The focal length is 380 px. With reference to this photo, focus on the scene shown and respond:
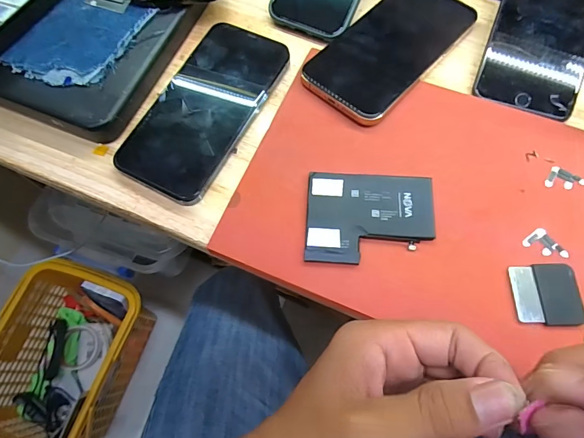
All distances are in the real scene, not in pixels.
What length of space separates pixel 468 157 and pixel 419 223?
68 mm

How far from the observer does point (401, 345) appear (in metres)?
0.172

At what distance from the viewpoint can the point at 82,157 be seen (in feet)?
0.973

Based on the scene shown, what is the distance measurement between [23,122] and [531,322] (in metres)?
0.400

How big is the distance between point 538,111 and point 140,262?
0.646 m

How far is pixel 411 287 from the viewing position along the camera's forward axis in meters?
0.252

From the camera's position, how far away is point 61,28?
305mm

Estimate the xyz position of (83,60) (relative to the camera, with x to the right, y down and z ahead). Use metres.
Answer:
(-0.163, -0.124, 0.297)

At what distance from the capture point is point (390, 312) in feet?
0.817

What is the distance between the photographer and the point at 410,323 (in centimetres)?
17.6

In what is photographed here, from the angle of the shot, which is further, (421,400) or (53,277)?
(53,277)

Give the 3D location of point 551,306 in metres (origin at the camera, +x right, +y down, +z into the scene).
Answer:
(0.166, 0.056, 0.242)

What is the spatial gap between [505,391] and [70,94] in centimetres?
33.1

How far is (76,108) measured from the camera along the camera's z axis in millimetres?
285

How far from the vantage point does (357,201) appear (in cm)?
26.8

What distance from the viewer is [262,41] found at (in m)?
0.317

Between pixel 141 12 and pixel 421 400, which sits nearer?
pixel 421 400

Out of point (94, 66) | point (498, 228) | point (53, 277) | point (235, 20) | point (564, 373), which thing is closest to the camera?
point (564, 373)

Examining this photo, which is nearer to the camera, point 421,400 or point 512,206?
point 421,400

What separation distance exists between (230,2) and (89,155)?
189 mm

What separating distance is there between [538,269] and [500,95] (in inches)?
5.52

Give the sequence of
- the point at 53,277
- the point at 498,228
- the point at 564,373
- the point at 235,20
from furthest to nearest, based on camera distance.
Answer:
the point at 53,277, the point at 235,20, the point at 498,228, the point at 564,373

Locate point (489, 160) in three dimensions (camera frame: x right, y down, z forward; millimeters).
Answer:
(147, -43, 282)
